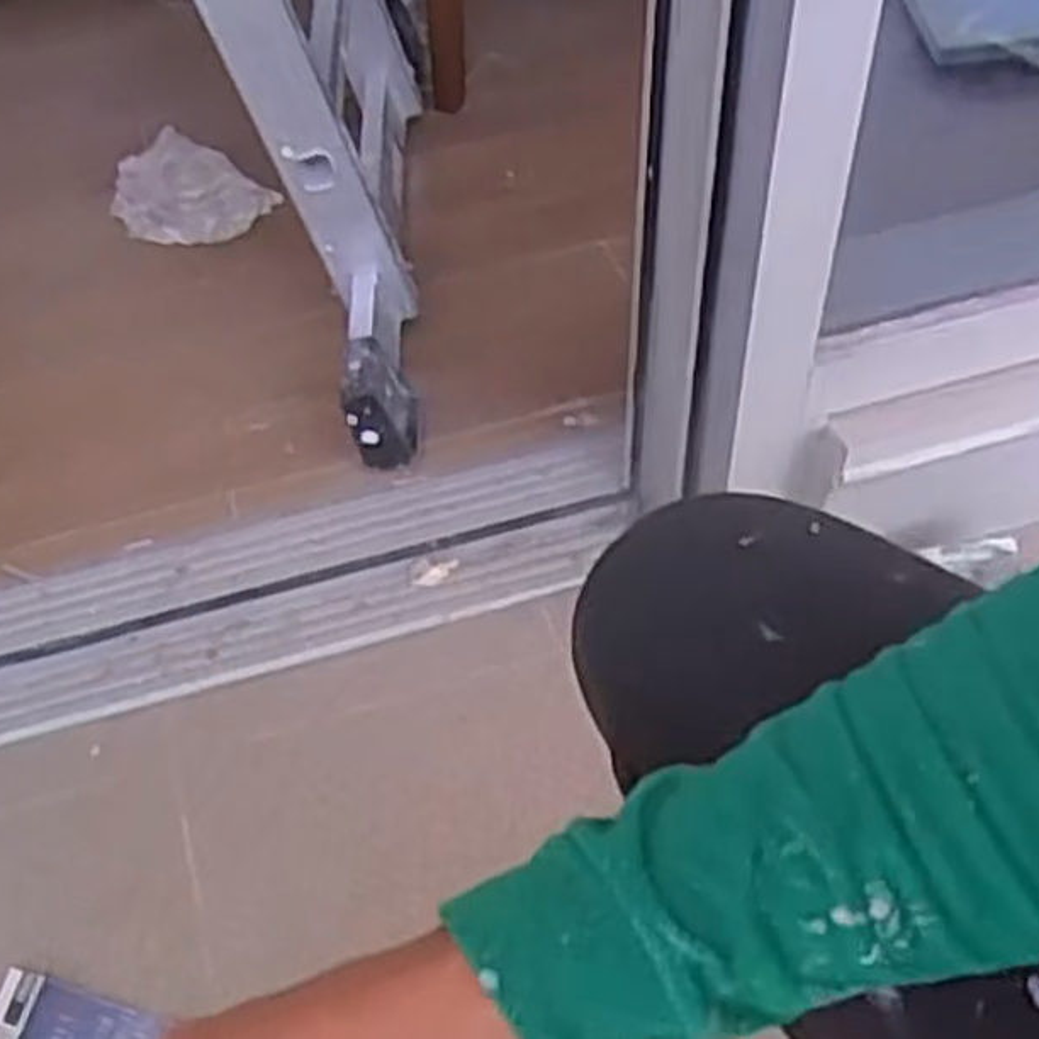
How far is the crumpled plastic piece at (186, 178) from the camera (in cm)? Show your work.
Opposite edges: (113, 195), (283, 195)
True span ≈ 18.4 cm
Span in pixels = 283 − 113 = 170 px
Focal length ≈ 1280 px
Depth = focal length × true span / span in pixels = 1280 × 18.4 / 170 = 138.5 cm
